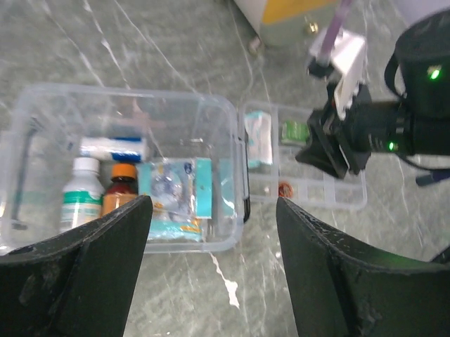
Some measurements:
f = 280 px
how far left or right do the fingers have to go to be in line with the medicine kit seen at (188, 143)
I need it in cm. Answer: Left 5.7 centimeters.
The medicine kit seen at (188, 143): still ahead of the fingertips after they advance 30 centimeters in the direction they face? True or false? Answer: False.
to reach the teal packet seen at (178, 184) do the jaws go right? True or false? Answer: False.
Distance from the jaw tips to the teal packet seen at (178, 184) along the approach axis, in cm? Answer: 12.9 centimeters.
